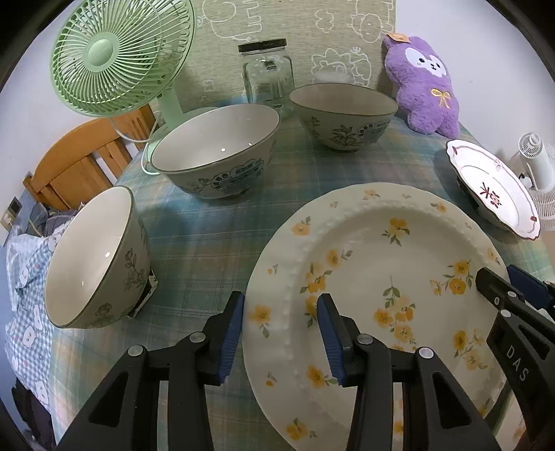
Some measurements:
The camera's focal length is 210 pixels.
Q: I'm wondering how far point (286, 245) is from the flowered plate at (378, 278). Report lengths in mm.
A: approximately 72 mm
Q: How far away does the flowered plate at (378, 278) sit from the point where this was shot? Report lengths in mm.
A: approximately 142 mm
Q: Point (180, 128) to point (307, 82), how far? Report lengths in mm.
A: approximately 303 mm
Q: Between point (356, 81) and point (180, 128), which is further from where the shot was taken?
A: point (356, 81)
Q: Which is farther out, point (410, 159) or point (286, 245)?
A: point (410, 159)
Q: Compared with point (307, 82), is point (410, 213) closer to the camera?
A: yes
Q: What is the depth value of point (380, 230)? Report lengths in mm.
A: approximately 151 mm
